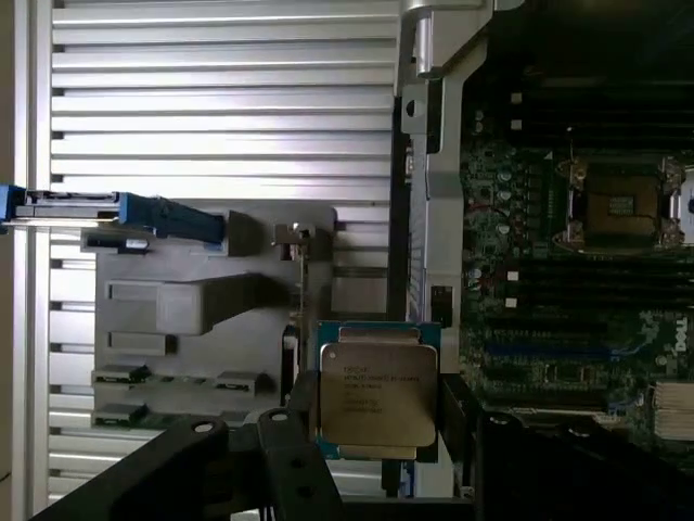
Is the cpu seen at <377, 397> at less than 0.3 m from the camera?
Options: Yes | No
Yes
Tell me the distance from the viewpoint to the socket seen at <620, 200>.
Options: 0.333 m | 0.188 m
0.333 m
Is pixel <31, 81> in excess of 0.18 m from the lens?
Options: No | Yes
Yes
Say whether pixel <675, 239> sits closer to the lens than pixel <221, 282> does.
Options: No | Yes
No
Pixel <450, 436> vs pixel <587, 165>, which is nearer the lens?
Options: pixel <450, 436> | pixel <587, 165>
pixel <450, 436>
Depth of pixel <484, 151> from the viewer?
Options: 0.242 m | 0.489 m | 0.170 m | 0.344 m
0.344 m
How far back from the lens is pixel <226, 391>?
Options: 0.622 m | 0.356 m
0.356 m
